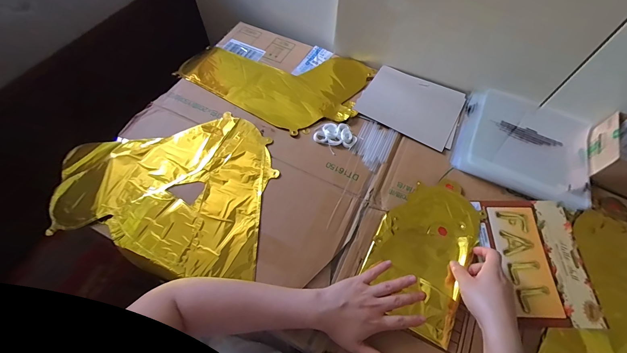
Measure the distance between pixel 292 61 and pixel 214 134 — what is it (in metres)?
0.263

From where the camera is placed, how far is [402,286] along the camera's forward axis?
424mm

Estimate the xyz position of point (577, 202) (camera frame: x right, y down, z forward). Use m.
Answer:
(0.451, 0.045, 0.496)

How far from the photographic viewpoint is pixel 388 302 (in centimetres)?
41.4

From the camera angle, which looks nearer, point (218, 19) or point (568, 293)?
point (568, 293)

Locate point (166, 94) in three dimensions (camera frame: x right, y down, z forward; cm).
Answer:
(-31.7, -17.6, 62.7)

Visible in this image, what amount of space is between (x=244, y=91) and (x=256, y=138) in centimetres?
13.8

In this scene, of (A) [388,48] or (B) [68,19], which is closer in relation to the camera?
(A) [388,48]

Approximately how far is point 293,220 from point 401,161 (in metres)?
0.230

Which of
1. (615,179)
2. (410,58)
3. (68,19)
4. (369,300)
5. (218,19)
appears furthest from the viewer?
(218,19)

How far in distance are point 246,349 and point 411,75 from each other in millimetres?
678

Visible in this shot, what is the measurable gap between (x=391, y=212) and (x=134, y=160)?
482 millimetres

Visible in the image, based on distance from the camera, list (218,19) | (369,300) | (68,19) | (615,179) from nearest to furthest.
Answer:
(369,300) → (615,179) → (68,19) → (218,19)

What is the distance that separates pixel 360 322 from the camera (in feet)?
1.300

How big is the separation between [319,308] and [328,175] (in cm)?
23.0

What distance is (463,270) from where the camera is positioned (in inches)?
16.37

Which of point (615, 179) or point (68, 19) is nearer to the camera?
point (615, 179)

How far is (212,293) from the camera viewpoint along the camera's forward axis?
0.388 meters

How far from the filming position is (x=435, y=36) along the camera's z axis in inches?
24.15

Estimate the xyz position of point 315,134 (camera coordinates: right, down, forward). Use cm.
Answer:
(0.4, -8.2, 56.8)

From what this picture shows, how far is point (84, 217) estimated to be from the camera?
50.1 cm

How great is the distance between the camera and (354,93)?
0.635m

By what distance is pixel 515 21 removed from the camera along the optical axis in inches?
21.40
